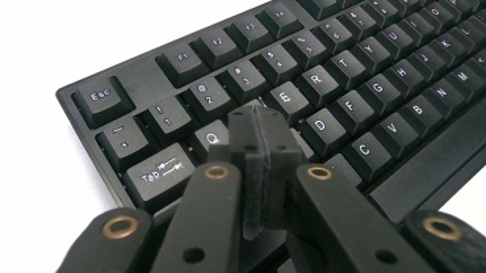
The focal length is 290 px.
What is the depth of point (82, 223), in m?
0.112
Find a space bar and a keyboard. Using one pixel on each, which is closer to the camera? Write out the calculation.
Space bar: at (417, 180), depth ≈ 11.6 cm
Keyboard: at (380, 72), depth ≈ 14.2 cm
Comparison: 11.6 < 14.2
Answer: space bar
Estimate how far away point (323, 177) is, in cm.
7.5
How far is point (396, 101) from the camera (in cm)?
13.1
